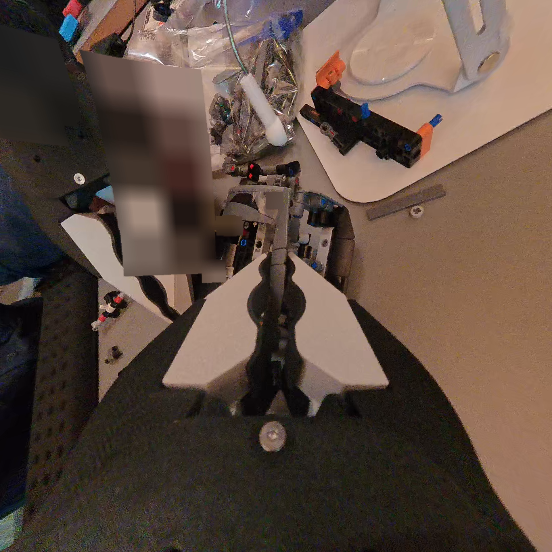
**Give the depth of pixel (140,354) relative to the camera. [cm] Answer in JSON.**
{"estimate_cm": 7.1}

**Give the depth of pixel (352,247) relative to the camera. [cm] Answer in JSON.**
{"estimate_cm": 14.8}

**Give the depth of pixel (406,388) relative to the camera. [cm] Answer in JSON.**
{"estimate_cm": 6.3}

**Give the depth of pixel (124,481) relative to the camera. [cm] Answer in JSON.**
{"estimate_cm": 4.3}

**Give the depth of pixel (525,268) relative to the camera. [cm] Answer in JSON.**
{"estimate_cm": 12.8}

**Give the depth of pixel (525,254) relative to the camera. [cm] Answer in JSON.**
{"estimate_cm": 12.9}

